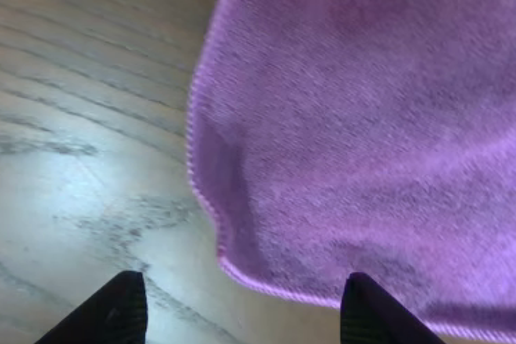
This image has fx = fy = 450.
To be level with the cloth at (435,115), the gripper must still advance 8.6cm.
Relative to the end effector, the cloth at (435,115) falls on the right.
